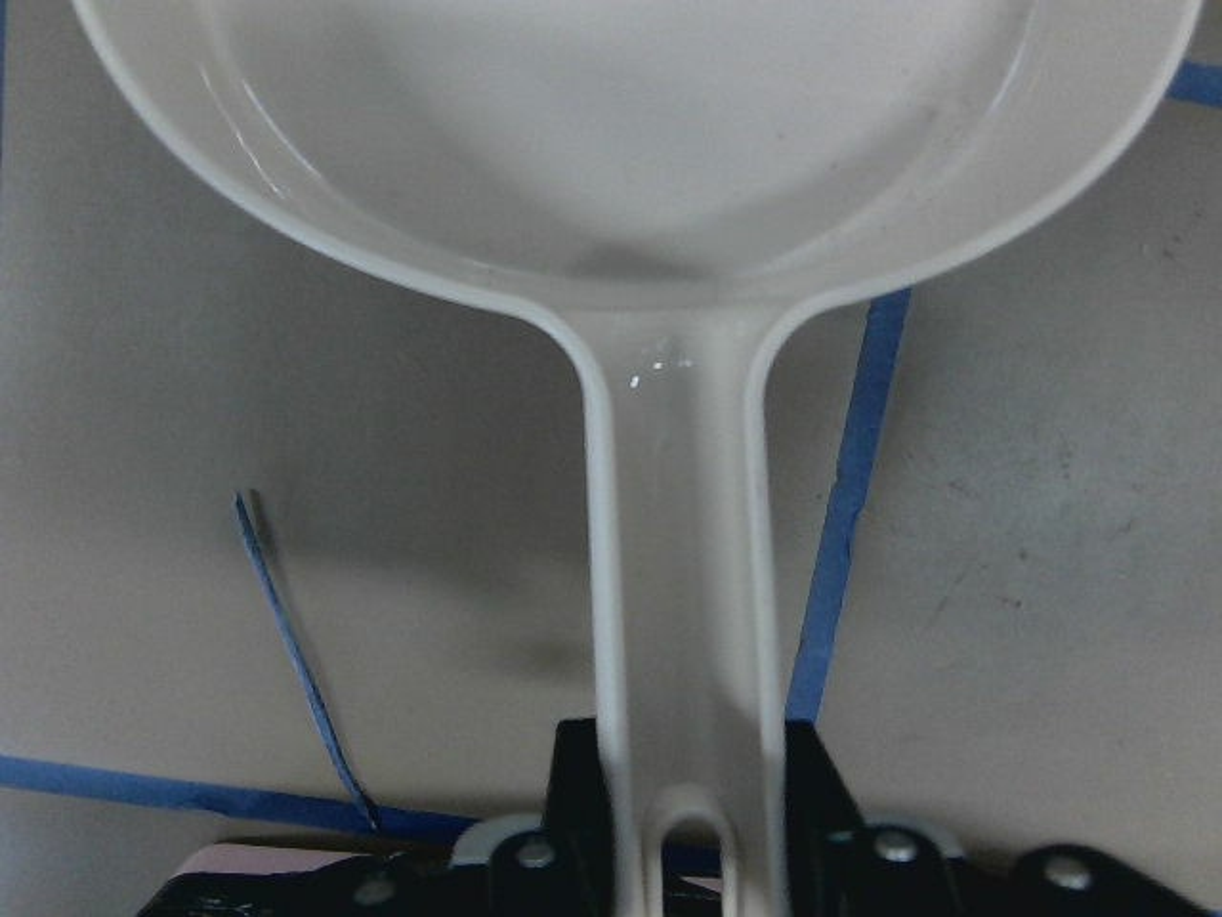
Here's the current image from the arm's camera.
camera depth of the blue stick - 241 mm
